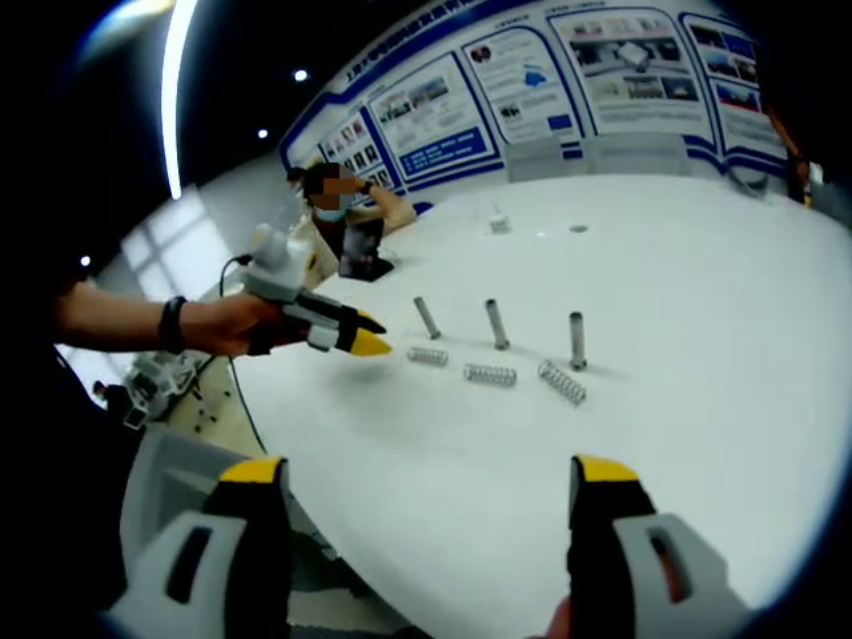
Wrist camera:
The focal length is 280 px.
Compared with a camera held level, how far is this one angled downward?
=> 30°
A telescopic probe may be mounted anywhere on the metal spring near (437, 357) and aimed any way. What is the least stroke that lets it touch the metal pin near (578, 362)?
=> 0.13 meters
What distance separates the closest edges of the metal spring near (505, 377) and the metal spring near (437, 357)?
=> 0.03 meters
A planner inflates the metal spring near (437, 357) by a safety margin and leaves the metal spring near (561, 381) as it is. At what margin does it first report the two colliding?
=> 0.10 meters
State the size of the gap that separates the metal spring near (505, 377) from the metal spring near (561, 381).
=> 0.02 meters
